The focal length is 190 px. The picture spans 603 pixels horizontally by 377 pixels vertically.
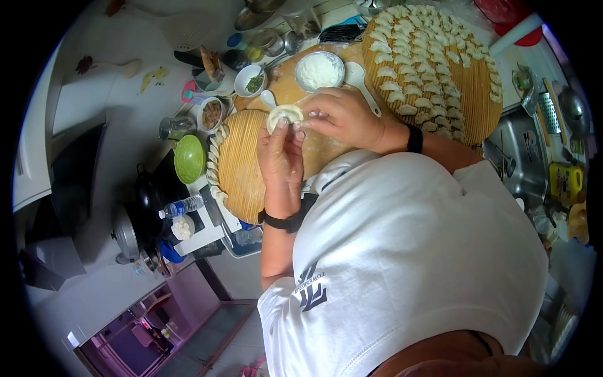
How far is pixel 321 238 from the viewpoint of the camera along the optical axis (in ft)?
0.79

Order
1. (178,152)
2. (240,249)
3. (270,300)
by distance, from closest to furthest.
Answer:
(270,300), (178,152), (240,249)

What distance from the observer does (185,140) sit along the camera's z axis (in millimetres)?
654

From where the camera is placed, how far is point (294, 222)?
347 millimetres

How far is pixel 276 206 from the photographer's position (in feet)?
1.08

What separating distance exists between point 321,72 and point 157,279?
1.72 metres

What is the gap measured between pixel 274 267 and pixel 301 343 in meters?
0.20

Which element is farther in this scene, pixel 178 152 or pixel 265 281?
pixel 178 152

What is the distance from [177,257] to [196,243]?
0.29 metres

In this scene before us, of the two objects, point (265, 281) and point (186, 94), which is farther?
point (186, 94)

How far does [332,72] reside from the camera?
0.46m

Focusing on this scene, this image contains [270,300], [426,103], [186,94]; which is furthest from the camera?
[186,94]

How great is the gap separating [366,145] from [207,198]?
745 millimetres

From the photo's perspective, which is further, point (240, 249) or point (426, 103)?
point (240, 249)

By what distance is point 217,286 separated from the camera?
196.1 centimetres

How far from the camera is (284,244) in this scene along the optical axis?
1.162ft

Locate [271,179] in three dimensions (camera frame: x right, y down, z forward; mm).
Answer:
(-60, -36, 311)

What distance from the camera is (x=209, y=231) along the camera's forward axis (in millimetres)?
813

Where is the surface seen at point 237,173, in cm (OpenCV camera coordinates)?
(-24.7, -10.1, 64.9)

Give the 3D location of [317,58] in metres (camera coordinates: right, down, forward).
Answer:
(0.027, -0.410, 0.439)

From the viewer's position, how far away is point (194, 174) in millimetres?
709

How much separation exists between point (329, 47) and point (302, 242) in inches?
23.12

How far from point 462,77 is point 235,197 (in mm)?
902
